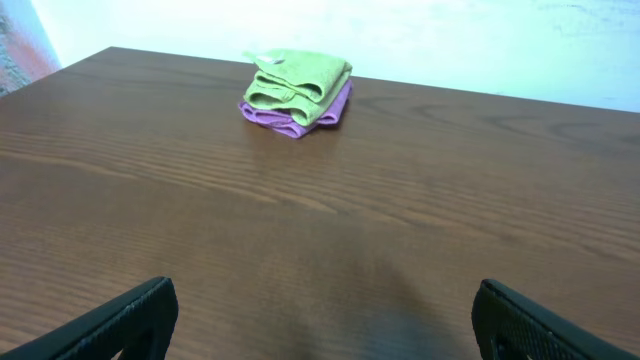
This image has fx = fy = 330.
How far do the arm's fingertips sit from the purple cloth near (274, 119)?
approximately 0.358 m

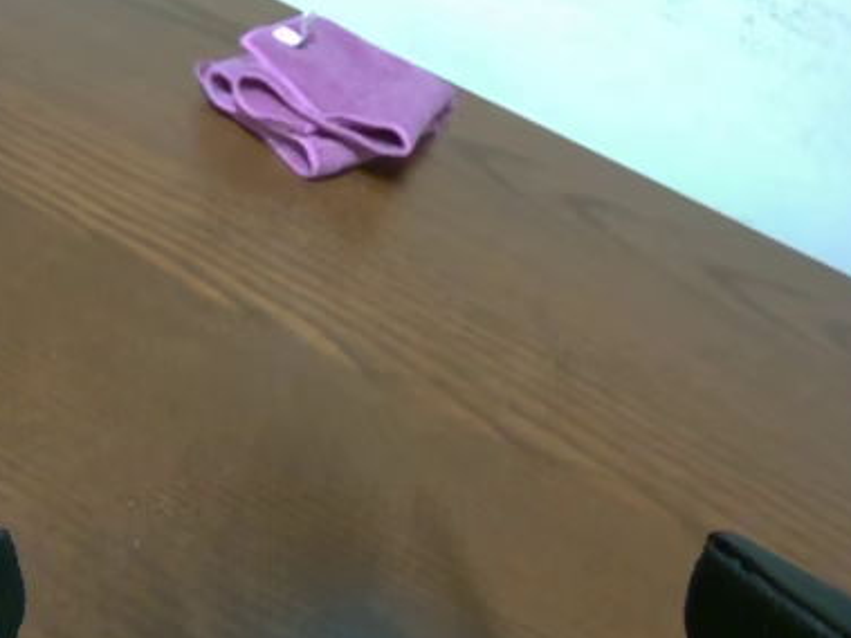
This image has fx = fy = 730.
How far do the arm's fingertips sit from the purple cloth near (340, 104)?
approximately 0.368 m

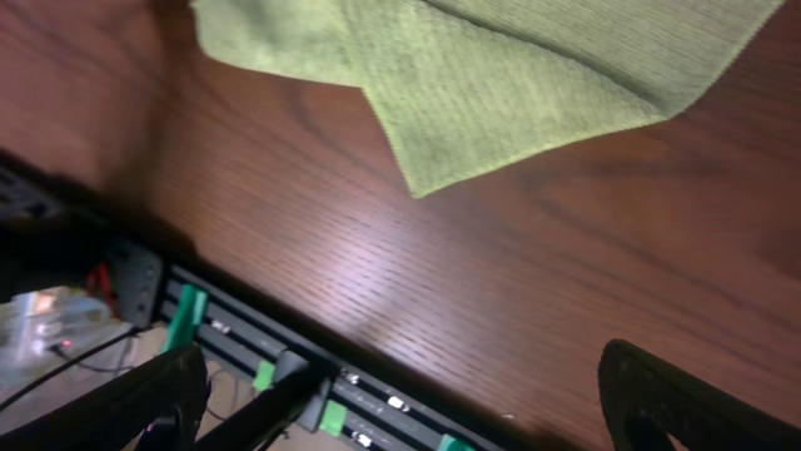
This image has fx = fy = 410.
How far do the arm's fingertips sit from the cloth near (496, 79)?
approximately 0.205 m

